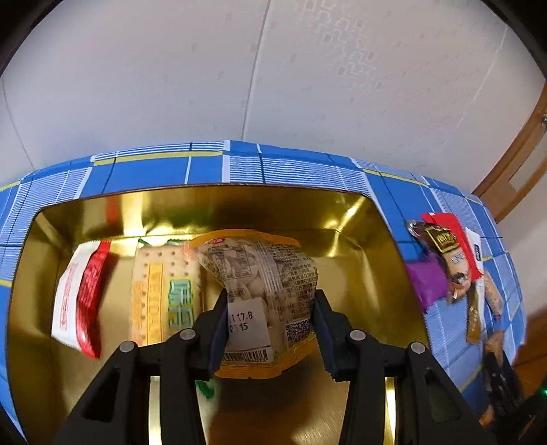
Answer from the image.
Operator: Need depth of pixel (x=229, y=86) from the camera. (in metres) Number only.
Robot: 0.193
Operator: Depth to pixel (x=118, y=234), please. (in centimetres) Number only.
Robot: 13.8
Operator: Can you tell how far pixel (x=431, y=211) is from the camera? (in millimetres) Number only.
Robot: 257
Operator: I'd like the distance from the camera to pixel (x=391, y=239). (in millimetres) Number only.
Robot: 133
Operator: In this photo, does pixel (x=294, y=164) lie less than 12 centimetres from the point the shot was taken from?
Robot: no
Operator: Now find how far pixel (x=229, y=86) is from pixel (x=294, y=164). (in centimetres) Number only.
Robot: 12.3
